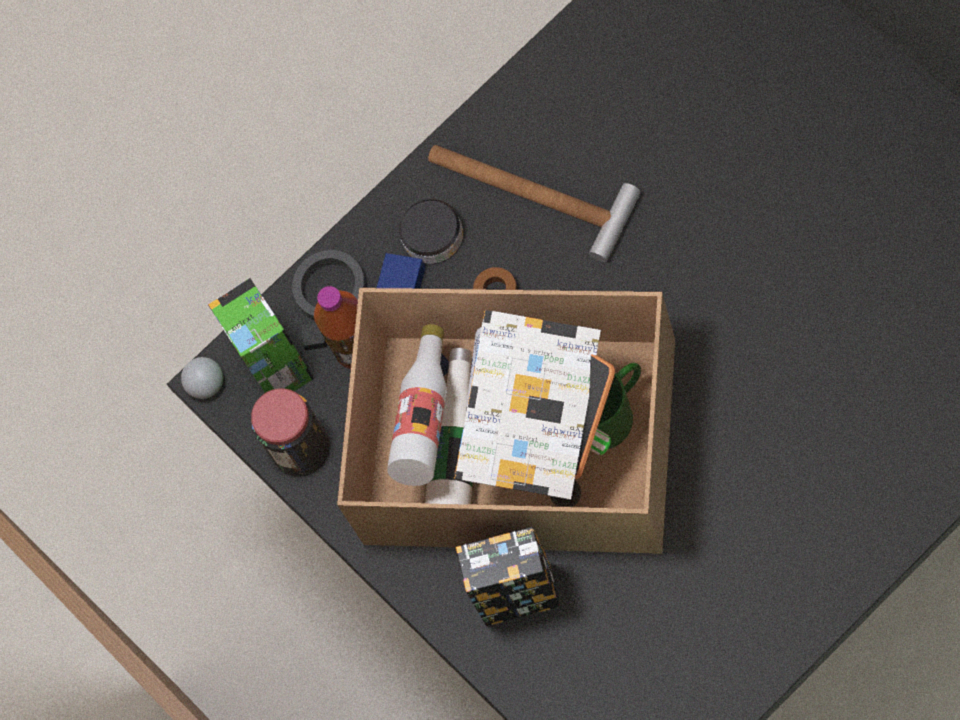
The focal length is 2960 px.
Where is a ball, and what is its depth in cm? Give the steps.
Position in the image: (202, 378)
Edge pixels: (181, 378), (222, 378)
Span in pixels = 222 - 181 = 41 px
Physical span: about 5.5 cm
Distance from the camera = focal length * physical span / span in pixels = 2960 * 5.5 / 41 = 397.1 cm
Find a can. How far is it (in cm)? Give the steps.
Position in the image: (431, 231)
Edge pixels: (417, 203), (445, 259)
Span in pixels = sqrt((445 - 417)^2 + (259 - 203)^2) = 63 px
Physical span: about 8.8 cm
Distance from the camera = focal length * physical span / span in pixels = 2960 * 8.8 / 63 = 413.5 cm
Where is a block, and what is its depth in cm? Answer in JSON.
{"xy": [312, 337], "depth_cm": 405.0}
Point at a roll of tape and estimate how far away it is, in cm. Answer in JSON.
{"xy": [317, 264], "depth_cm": 409.2}
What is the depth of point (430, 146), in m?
4.145
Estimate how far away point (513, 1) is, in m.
5.181
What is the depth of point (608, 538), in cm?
383.5
